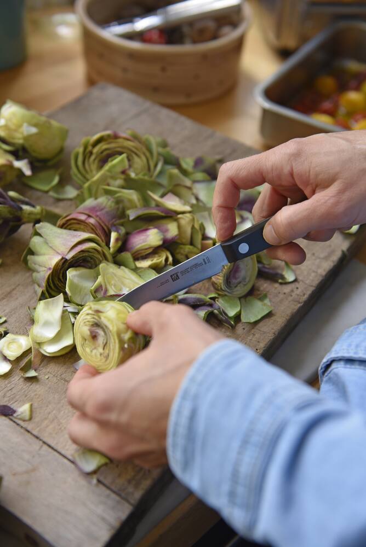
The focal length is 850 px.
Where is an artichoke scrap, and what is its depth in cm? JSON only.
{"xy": [61, 256], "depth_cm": 69.4}
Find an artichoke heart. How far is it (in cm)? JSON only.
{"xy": [106, 335], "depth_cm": 62.4}
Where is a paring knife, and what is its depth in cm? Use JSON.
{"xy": [199, 266], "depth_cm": 67.1}
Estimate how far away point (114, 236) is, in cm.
71.7
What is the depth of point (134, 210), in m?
0.743
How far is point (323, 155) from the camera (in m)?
0.649
